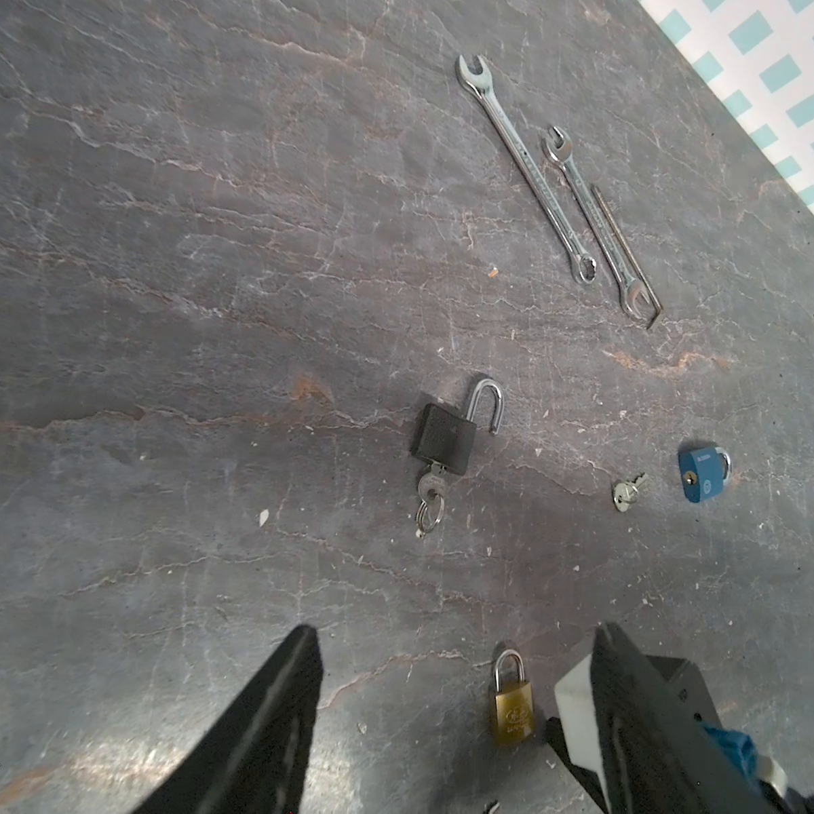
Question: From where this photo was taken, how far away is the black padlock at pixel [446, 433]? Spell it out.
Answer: Twenty-five centimetres.

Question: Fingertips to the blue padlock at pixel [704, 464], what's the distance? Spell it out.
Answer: Thirty-four centimetres.

